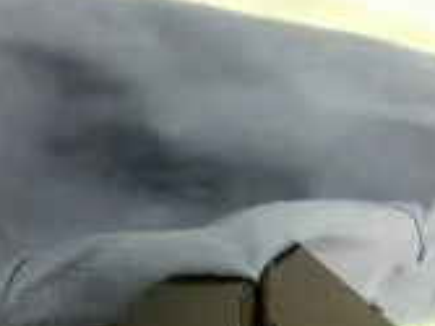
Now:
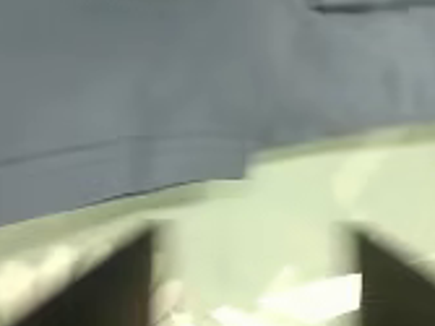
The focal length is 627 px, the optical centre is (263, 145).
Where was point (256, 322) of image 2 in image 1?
out of view
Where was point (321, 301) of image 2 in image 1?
out of view
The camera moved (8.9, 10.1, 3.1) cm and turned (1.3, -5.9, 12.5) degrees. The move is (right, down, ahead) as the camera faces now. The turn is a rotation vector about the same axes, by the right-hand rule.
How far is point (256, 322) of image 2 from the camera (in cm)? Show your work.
Same point in image 1: out of view, so can't triangulate
Estimated depth ≈ 33.1 cm
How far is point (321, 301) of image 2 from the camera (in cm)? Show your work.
Same point in image 1: out of view, so can't triangulate
Estimated depth ≈ 35.8 cm
